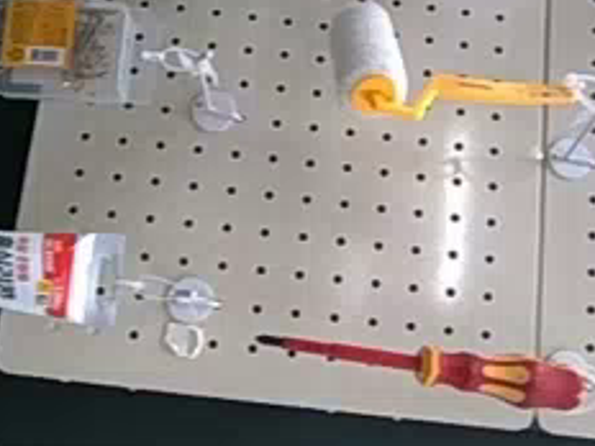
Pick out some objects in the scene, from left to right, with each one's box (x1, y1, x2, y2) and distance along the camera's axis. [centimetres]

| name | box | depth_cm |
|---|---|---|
| clear suction hook | [115, 274, 223, 323] | 40.8 |
| clear suction hook | [141, 46, 246, 133] | 43.2 |
| red screwdriver | [256, 336, 585, 410] | 32.7 |
| yellow paint roller | [331, 3, 580, 120] | 33.2 |

